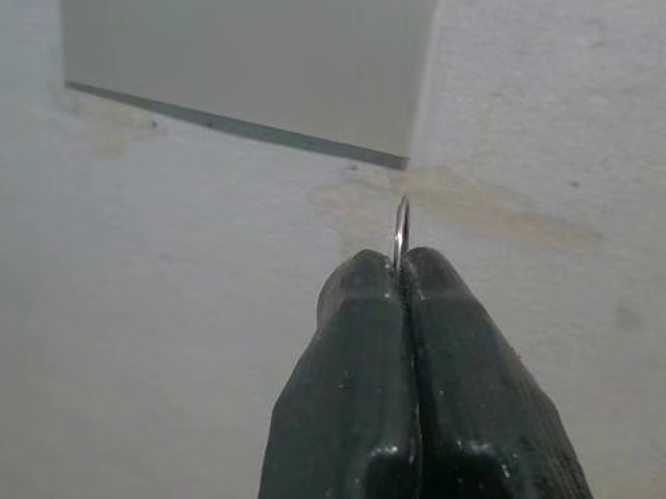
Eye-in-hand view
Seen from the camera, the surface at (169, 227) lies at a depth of 42.2 centimeters.
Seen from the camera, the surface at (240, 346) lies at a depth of 42.6 centimeters.
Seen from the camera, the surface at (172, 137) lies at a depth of 39.7 centimeters.
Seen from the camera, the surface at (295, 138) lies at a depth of 35.7 centimeters.
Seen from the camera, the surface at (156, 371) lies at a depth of 47.0 centimeters.
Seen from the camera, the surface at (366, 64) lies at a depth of 32.5 centimeters.
